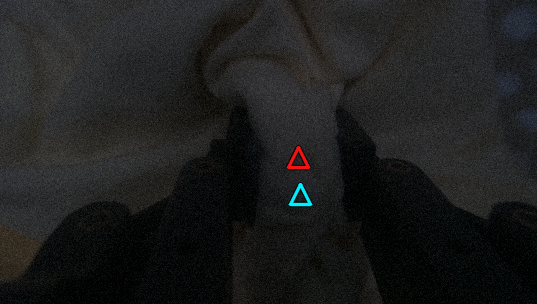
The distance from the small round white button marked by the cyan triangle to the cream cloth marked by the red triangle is 1 cm.
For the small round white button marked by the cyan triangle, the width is 1 cm.
